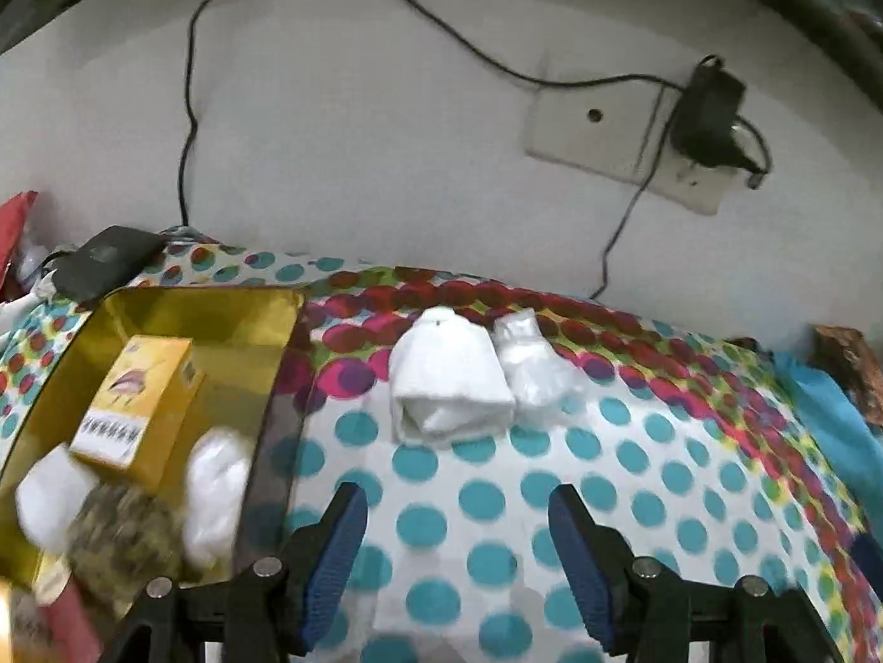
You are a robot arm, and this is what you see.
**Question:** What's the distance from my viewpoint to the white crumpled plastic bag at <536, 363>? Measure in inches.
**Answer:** The white crumpled plastic bag at <536, 363> sits about 8.5 inches away.

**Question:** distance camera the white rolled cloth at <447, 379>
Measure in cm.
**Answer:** Approximately 18.7 centimeters.

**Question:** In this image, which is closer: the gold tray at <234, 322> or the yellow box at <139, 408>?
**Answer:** The nearer one is the yellow box.

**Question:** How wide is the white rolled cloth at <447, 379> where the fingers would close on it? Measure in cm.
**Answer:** I'd put it at 5.9 centimeters.

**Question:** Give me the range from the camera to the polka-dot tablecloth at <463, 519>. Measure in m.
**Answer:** The depth is 0.187 meters.

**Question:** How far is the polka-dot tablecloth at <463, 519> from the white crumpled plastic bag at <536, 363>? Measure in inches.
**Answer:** About 3.7 inches, straight-line.

